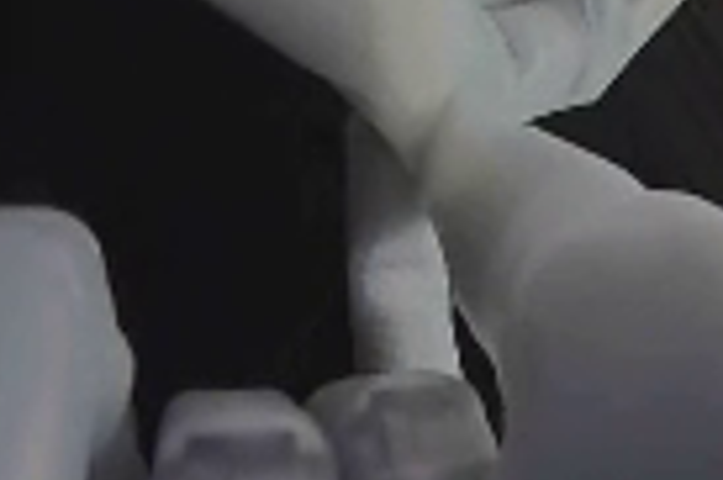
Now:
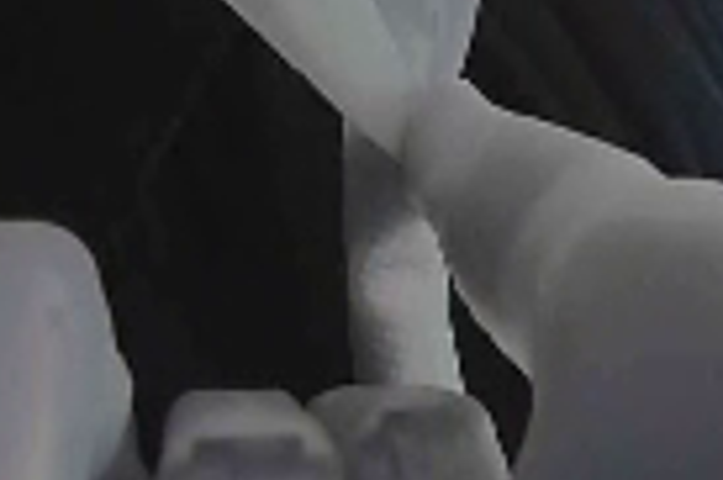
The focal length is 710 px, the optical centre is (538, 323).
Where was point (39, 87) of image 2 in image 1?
[167, 293]
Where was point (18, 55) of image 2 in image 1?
[148, 259]
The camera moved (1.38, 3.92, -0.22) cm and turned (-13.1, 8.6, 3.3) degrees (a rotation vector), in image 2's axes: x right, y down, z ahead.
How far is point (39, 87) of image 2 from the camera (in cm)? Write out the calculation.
In image 1: (167, 293)
Lens distortion: too large to triangulate
Estimated depth ≈ 51.2 cm
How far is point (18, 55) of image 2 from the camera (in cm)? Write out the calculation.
In image 1: (148, 259)
Lens distortion: too large to triangulate
Estimated depth ≈ 49.9 cm
